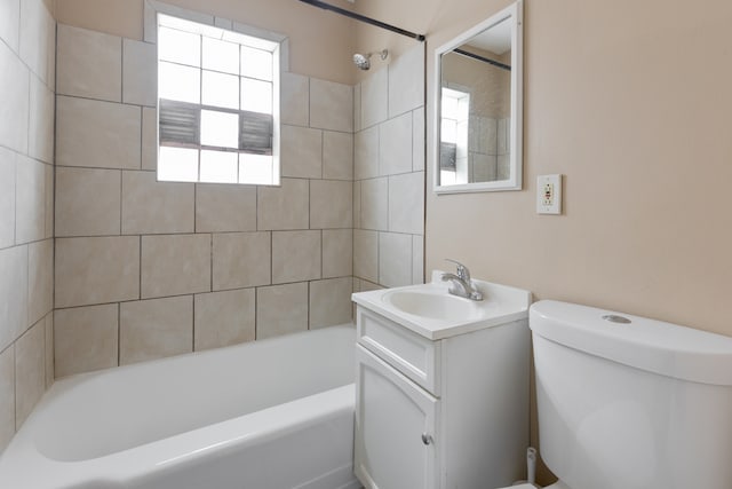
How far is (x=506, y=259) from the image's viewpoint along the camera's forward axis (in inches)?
53.3

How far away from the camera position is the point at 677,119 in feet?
2.94

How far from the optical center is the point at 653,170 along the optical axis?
3.10ft

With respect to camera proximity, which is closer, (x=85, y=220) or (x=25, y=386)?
(x=25, y=386)

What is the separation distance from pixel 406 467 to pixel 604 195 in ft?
3.40

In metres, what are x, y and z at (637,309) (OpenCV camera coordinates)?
(0.75, 0.18, 0.98)

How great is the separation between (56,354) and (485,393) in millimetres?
1856

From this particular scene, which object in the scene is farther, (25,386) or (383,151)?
(383,151)

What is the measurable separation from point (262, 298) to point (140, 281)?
2.03 feet

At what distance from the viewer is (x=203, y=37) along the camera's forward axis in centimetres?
202

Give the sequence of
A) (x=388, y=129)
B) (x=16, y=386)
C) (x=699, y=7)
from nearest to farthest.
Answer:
1. (x=699, y=7)
2. (x=16, y=386)
3. (x=388, y=129)

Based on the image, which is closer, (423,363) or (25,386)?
(423,363)

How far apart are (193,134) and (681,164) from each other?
2121 millimetres

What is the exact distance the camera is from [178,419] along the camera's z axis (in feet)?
5.82

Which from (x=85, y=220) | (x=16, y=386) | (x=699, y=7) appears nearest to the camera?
(x=699, y=7)

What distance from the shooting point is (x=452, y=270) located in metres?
1.62

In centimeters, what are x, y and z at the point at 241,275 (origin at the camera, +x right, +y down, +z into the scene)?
(-70, 18, 202)

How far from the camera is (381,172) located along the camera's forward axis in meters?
2.07

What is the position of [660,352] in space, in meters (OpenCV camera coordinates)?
(0.61, 0.22, 0.74)

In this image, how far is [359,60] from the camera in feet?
6.46

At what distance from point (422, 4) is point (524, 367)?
1.70m

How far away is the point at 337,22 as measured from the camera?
7.41 ft

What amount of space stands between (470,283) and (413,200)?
0.58 m
